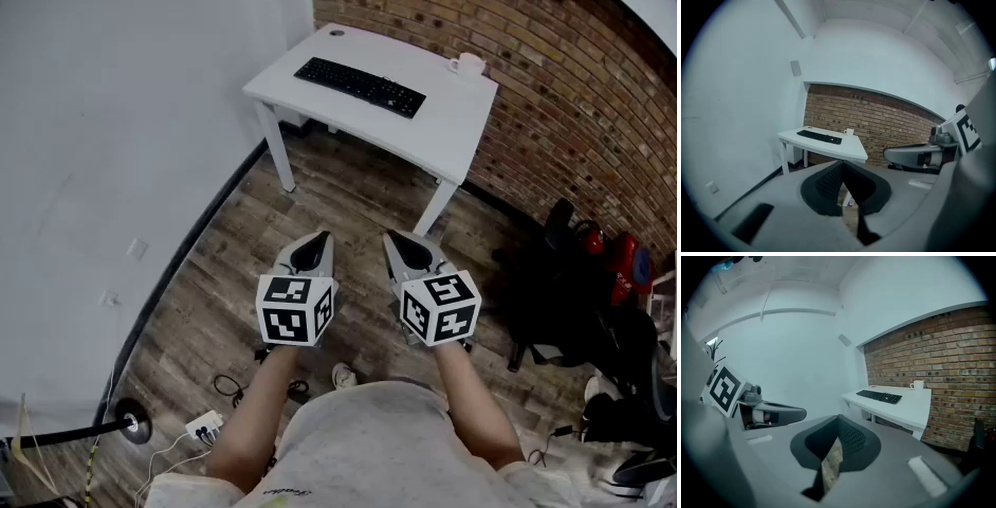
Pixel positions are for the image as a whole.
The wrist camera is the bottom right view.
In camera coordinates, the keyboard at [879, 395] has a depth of 23 inches.
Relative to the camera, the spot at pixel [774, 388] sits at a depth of 31 inches.
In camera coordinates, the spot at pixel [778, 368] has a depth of 32 inches.
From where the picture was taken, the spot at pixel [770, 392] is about 31 inches away.
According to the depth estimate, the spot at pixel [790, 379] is 35 inches from the camera.
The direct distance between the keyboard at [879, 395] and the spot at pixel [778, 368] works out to 47 inches.
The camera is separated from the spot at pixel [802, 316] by 36 inches.
